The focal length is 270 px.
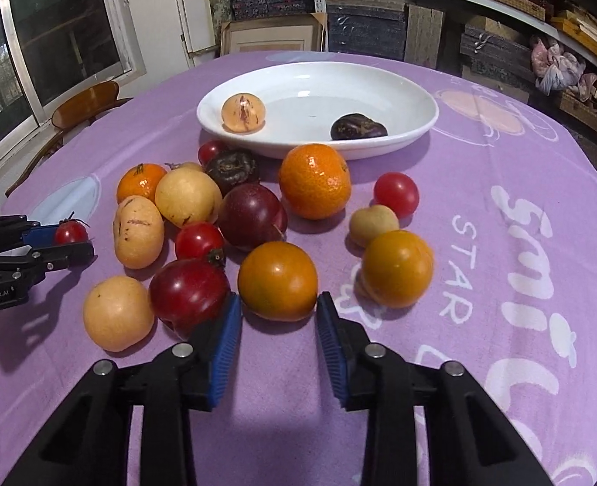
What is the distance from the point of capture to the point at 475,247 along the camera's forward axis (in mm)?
158

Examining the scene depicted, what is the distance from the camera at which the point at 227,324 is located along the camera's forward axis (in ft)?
0.317

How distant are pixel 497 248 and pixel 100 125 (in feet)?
1.990

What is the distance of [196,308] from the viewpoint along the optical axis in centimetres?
10.9

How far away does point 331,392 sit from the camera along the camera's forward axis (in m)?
0.111

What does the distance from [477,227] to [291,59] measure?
0.546 metres

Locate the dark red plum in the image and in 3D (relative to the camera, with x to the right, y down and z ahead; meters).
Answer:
[187, 293], at (-0.048, 0.022, 0.109)

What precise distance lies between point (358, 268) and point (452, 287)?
6.0cm

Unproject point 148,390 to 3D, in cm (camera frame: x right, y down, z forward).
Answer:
(-4.0, 4.1, 5.6)

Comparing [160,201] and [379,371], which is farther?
[160,201]

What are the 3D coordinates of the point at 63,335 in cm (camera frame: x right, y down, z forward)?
(-16.1, 6.7, 12.4)

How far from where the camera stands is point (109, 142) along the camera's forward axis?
307 millimetres

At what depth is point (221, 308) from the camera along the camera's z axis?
10.9 centimetres

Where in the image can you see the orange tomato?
[278, 280]

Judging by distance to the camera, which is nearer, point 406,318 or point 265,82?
point 406,318

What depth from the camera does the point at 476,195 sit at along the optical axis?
0.191 meters

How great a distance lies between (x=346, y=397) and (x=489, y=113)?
1.514 ft

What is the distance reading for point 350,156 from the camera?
19.5 cm

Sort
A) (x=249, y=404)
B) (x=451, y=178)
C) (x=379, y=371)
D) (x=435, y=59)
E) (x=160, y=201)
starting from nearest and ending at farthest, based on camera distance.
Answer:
(x=379, y=371) < (x=249, y=404) < (x=160, y=201) < (x=451, y=178) < (x=435, y=59)

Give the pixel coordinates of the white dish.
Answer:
(413,130)
